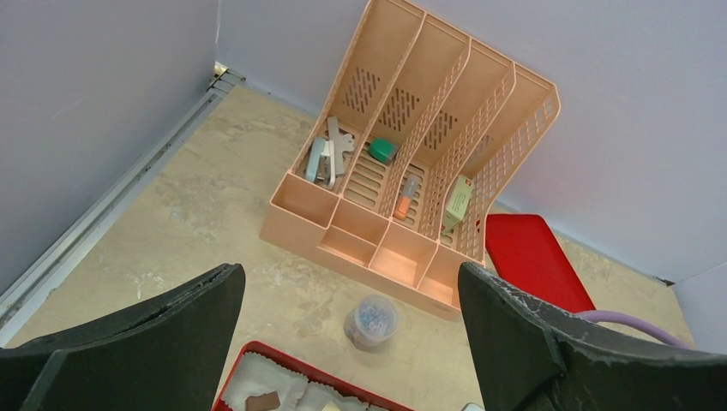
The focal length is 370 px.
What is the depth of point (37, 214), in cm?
41.9
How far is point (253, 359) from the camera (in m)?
0.424
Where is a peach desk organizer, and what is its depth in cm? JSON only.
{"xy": [430, 92], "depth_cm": 64.8}
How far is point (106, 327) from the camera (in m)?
0.082
